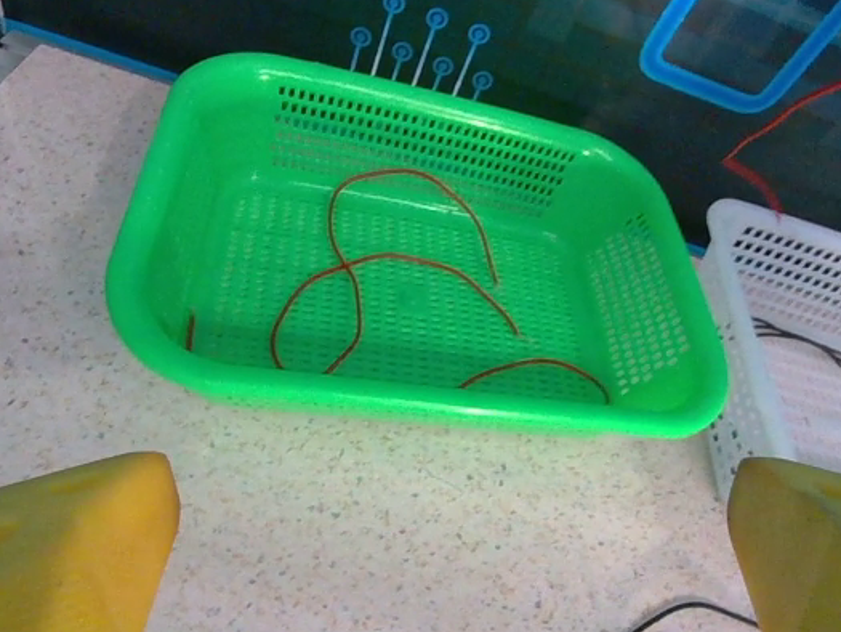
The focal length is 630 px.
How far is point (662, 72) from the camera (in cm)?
52.4
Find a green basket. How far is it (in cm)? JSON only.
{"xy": [261, 133], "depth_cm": 47.1}
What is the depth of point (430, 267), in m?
0.498
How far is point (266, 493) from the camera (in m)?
0.358
